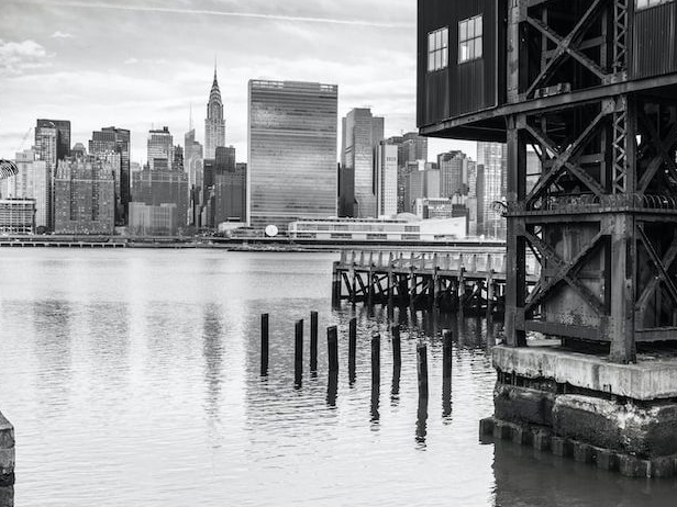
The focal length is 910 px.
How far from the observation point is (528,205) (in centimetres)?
1963

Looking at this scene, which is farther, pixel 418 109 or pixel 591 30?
pixel 418 109

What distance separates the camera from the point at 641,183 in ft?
55.5

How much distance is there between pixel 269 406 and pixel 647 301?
12430 mm

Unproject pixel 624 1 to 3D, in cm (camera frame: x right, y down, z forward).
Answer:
(556, -491, 1719)

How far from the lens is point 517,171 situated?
2006 centimetres

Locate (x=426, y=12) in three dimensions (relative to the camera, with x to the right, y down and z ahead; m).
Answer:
(2.27, -6.16, 23.01)

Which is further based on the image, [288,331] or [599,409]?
[288,331]

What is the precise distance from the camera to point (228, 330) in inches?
1932

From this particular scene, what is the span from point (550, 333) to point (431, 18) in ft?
29.1

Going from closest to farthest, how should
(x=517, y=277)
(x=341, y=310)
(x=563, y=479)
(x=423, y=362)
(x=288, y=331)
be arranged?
(x=563, y=479) < (x=517, y=277) < (x=423, y=362) < (x=288, y=331) < (x=341, y=310)

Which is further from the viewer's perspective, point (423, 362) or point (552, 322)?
point (423, 362)

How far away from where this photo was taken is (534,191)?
19304 mm

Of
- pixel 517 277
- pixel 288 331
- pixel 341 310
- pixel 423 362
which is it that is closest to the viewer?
pixel 517 277

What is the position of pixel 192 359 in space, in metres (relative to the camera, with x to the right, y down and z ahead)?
(-5.83, 4.28, 37.27)

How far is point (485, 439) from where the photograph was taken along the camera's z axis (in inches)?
810

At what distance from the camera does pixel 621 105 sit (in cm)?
1689

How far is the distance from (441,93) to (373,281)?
42276mm

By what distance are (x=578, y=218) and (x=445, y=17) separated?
281 inches

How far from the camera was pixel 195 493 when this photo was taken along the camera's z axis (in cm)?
1746

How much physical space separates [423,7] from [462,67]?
2.53 metres

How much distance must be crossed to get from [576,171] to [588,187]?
0.41 metres

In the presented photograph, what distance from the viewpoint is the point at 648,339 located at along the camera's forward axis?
56.7ft
